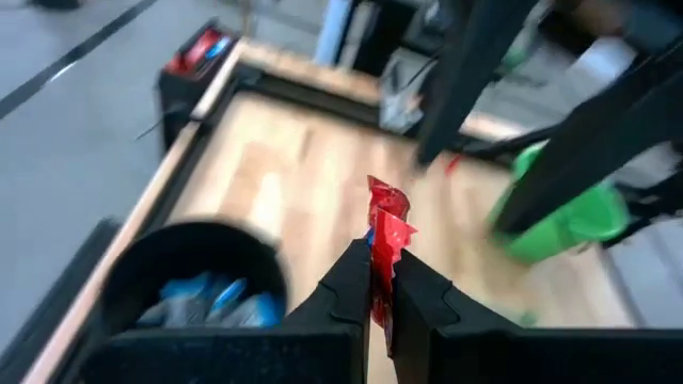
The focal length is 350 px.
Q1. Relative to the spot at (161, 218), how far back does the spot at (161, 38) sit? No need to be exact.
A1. about 164cm

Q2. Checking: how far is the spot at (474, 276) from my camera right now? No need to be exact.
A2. about 52cm

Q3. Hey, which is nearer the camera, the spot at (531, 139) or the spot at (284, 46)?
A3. the spot at (531, 139)

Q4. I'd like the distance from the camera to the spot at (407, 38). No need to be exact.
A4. about 90cm

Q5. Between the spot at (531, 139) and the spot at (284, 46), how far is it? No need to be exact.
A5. about 214cm

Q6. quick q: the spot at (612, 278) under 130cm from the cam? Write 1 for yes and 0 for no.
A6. 1

